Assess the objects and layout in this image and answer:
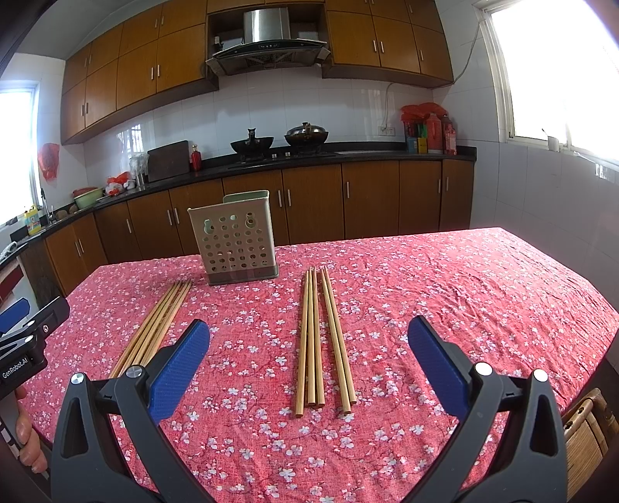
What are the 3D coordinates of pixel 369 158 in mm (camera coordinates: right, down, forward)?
(392, -606, 1434)

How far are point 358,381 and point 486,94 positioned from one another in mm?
2069

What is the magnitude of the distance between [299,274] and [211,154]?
5.917ft

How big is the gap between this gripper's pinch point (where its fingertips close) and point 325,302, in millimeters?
207

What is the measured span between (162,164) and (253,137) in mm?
942

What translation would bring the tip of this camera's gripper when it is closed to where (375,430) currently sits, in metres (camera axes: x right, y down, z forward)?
(0.056, 0.118, 0.028)

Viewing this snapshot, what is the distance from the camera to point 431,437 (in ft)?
0.45

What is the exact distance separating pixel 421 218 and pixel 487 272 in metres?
1.42

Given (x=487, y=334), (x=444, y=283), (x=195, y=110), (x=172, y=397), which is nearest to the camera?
(x=172, y=397)

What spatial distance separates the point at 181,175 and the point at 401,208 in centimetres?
175.6

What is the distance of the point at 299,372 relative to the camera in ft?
0.73

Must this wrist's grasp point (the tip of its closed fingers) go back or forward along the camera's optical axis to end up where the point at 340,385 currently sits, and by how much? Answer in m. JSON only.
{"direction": "forward", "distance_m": 0.076}

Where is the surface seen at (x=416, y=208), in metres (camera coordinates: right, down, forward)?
(0.788, -0.317, 1.614)

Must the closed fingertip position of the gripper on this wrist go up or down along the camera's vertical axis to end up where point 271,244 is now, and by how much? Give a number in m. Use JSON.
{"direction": "up", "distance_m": 0.048}

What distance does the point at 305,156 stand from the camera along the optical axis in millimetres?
1525

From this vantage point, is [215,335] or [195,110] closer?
[215,335]

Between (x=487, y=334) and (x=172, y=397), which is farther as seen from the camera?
(x=487, y=334)

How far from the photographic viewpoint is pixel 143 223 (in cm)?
137.8

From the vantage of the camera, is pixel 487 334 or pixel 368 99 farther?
pixel 368 99

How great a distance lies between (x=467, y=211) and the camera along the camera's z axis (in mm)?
1678

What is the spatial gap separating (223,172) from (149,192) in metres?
0.55

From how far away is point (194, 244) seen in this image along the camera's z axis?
1.50m

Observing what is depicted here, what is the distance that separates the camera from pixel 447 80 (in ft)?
4.61

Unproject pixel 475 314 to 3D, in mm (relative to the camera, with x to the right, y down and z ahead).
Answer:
(231, 88, 266)

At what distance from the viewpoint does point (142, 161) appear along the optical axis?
1602 mm

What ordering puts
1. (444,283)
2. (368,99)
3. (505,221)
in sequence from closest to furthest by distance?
(444,283) < (505,221) < (368,99)

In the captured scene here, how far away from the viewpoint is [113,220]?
132.7 cm
